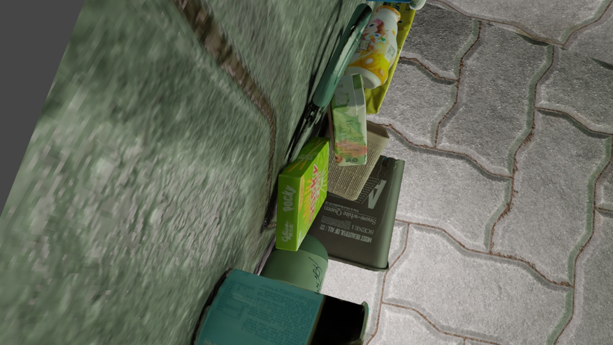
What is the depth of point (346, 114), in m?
0.533
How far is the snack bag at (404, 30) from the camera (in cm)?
88.4
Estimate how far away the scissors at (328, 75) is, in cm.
46.2
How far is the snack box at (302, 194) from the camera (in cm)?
51.3
